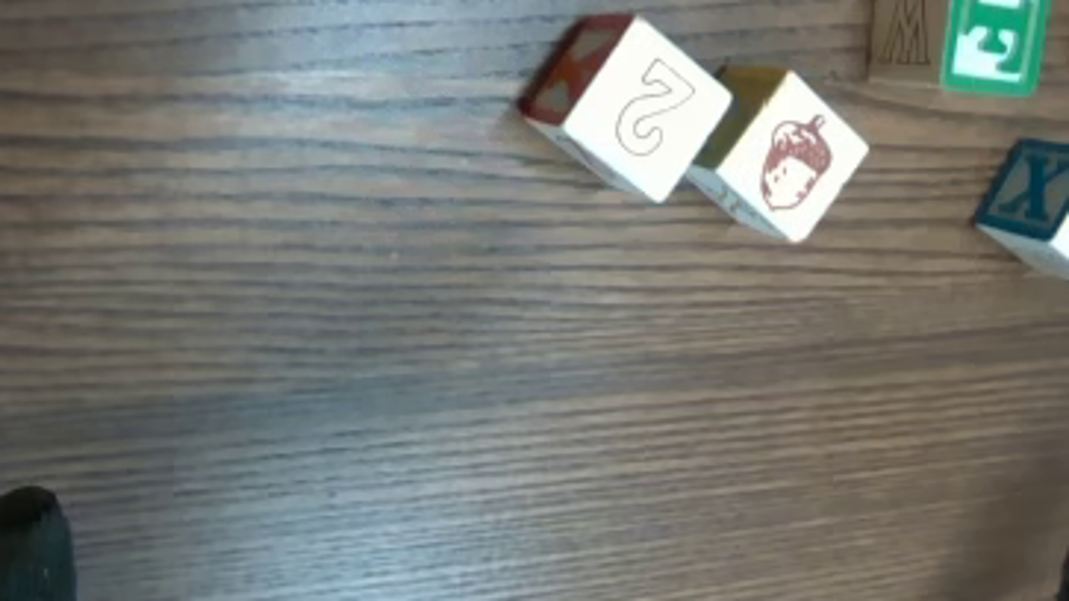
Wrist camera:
true width of the animal block at x=625, y=101: 3.9 cm
lens-to-pale block at x=781, y=157 distance: 22.1 cm
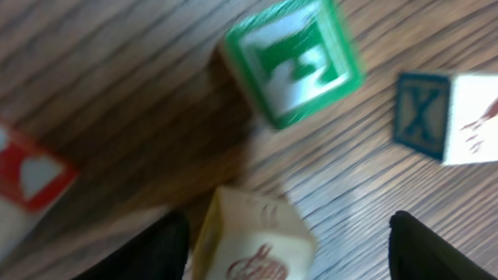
true width of the teal cube: 3.1 cm
lens-to-animal block at x=460, y=117 distance: 9.6 cm
